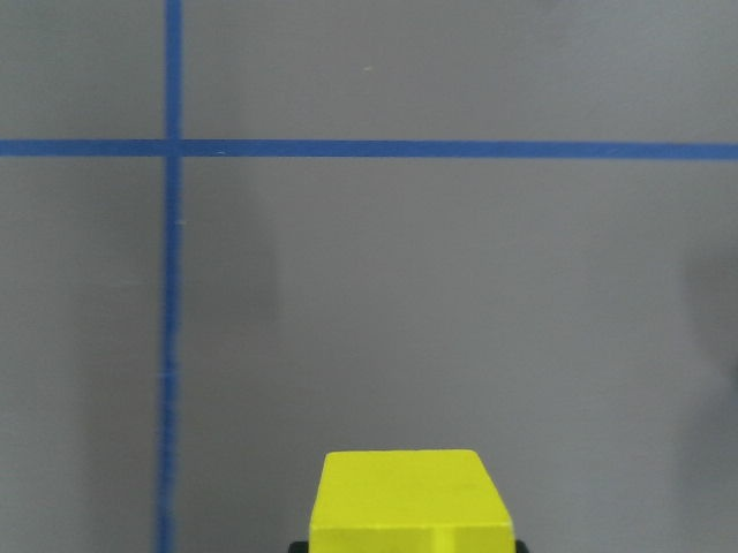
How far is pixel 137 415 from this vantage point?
0.332 metres

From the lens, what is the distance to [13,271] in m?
0.326

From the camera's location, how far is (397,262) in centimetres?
32.9

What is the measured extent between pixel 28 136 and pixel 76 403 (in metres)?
0.166

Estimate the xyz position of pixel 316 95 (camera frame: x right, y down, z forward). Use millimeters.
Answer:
(-32, -111, 323)

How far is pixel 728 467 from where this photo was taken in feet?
1.120

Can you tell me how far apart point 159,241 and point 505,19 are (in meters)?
0.249

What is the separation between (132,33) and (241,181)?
109 mm

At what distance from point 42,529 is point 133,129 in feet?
0.841

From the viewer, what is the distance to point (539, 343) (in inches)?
13.17

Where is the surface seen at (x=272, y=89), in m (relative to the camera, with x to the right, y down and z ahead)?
(-0.058, -0.114, 0.322)

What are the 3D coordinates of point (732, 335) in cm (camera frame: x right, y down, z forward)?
(23.0, 3.6, 33.7)

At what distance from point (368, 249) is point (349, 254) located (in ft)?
0.038

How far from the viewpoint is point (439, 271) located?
33.0 cm

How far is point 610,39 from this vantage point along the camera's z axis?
1.064 ft

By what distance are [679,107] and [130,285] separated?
0.354m

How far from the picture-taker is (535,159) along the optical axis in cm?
32.8

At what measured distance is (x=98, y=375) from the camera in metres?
0.330
